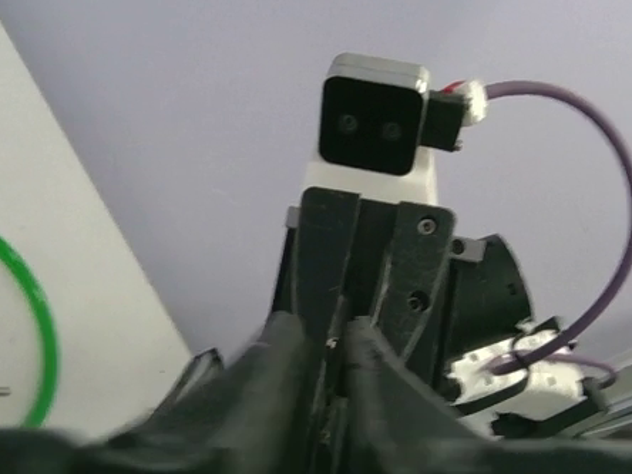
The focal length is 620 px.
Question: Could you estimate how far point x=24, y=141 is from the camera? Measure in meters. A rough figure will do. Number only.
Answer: 0.66

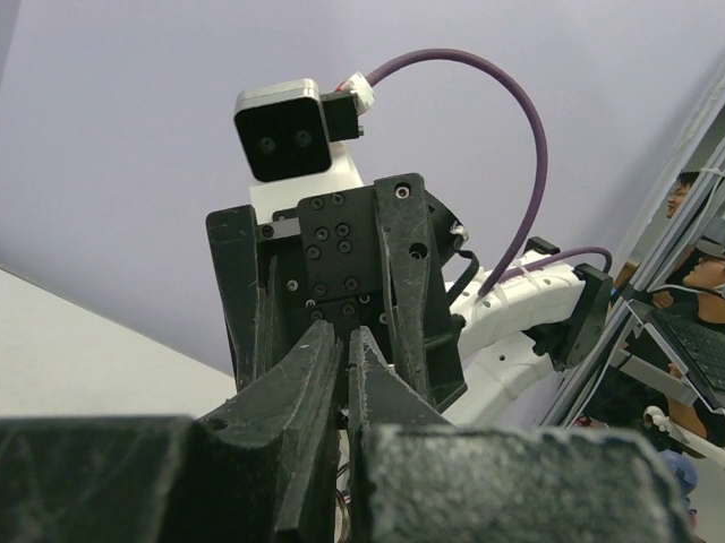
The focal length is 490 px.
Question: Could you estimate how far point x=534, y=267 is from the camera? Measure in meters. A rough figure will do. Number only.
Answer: 0.48

